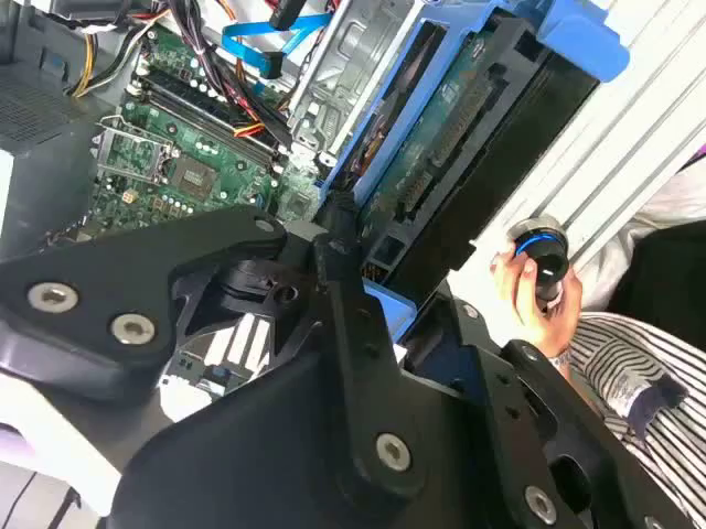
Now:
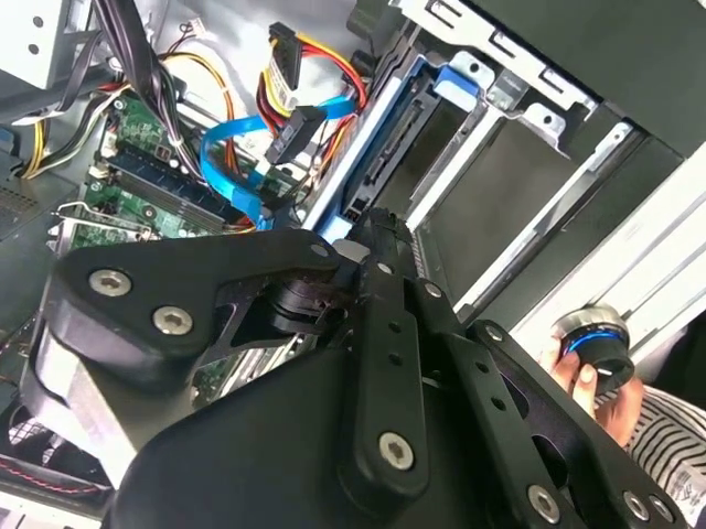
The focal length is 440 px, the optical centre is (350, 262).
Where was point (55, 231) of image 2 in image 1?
[98, 140]
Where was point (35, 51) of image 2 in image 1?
out of view
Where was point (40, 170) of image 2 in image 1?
[87, 89]
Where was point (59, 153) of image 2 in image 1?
[102, 75]
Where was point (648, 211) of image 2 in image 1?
[576, 130]
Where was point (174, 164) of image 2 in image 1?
[194, 84]
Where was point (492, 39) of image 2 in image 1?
out of view
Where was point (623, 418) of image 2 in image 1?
[565, 314]
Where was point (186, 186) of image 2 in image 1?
[203, 102]
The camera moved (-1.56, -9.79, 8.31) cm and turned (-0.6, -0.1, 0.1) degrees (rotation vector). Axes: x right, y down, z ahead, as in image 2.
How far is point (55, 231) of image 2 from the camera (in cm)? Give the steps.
Same point in image 1: (98, 140)
Lens distortion: small
With the camera's turn undone = (98, 140) rotated by (0.6, 0.1, -0.1) degrees = (98, 136)
Parallax in y = 136 - 231 = -95 px
Pixels from centre = 136 - 262 = -126 px
Depth = (focal length · move down - pixels from centre · move ahead) / parallax = (440 · (-9.79) - (-126) · 8.31) / (-95) = (-4307.6 - (-1047.06)) / (-95) = -3260.54 / (-95) = 34.3 cm
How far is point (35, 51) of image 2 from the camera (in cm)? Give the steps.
Same point in image 1: out of view, so can't triangulate
Estimated depth ≈ 15.8 cm
